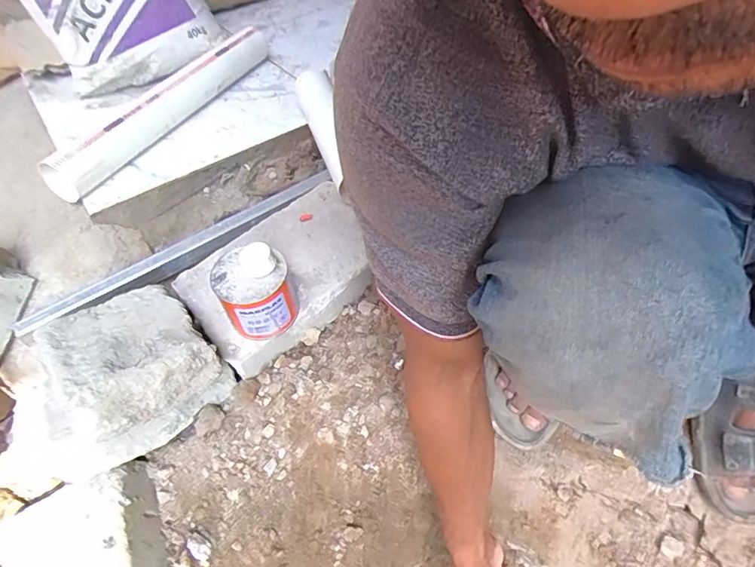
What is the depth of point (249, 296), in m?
0.601
